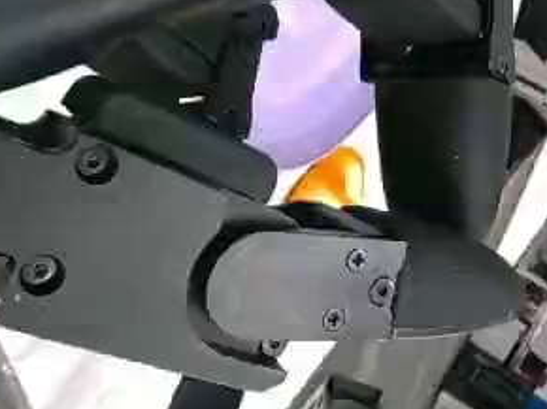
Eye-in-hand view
Checking point (485, 372) against point (349, 31), the farther from the camera turns out to be point (485, 372).
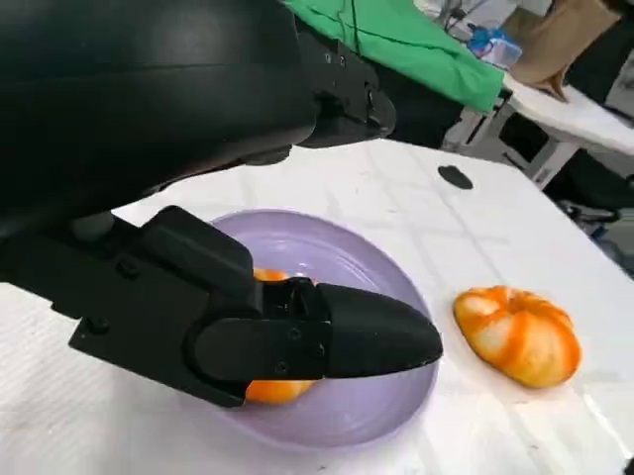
Checking point (473, 255) against point (466, 128), the farther from the camera turns out to be point (466, 128).
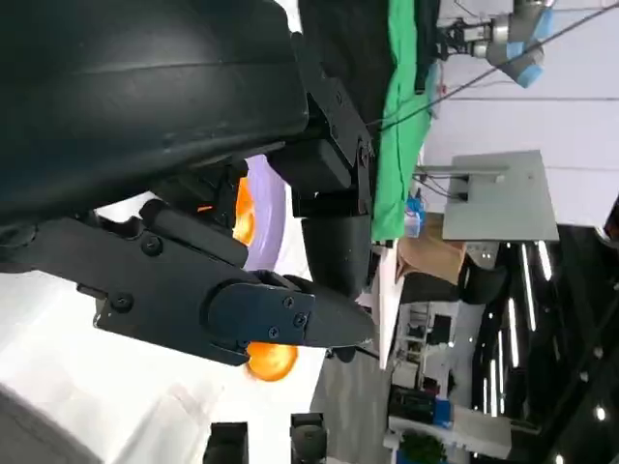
Checking point (505, 318) against point (574, 84), the farther from the camera turns out to be point (505, 318).
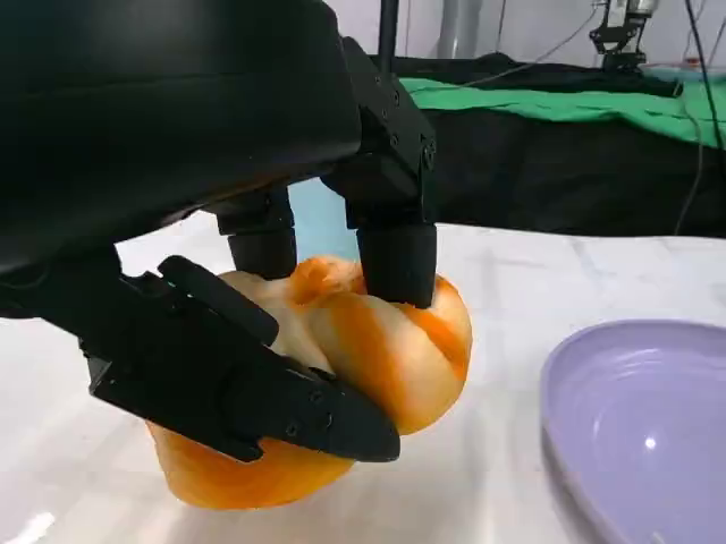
Checking point (709, 309) against point (484, 398), the farther from the camera turns out to be point (709, 309).
